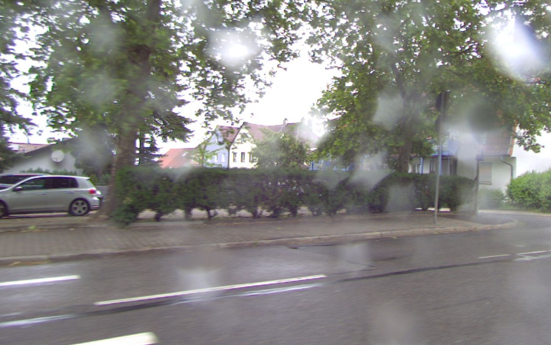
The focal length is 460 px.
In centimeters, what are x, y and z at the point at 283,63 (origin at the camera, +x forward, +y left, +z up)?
(1565, -28, 361)

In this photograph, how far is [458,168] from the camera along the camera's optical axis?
17186 millimetres

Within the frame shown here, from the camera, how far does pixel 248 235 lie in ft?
31.7

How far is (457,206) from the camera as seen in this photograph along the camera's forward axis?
17.2 metres

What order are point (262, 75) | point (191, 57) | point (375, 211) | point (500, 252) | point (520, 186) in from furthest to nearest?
point (520, 186) → point (375, 211) → point (262, 75) → point (191, 57) → point (500, 252)

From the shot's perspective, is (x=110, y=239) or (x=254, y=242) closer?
(x=110, y=239)

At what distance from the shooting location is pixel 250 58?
12841 mm

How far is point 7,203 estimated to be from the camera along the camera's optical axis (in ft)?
50.4

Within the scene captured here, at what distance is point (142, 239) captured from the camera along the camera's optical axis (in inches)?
350

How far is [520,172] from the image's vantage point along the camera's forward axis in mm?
26441

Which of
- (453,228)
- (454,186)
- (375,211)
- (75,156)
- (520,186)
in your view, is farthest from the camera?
(75,156)

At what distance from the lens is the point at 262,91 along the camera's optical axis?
49.3 ft

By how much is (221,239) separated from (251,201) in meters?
3.15

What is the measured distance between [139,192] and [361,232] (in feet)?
17.2

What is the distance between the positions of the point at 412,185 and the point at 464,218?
2146 mm

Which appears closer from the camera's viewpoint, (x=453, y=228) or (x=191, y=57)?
(x=191, y=57)

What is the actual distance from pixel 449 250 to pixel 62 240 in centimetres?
705

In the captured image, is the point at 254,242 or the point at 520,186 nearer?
the point at 254,242

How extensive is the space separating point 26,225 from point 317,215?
729 cm

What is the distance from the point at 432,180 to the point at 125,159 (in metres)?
10.3

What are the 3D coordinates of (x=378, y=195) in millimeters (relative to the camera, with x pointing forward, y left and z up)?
(14136, -3186, -678)

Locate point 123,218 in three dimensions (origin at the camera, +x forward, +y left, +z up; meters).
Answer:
(10.51, 3.48, -1.00)

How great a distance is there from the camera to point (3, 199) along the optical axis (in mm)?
15307
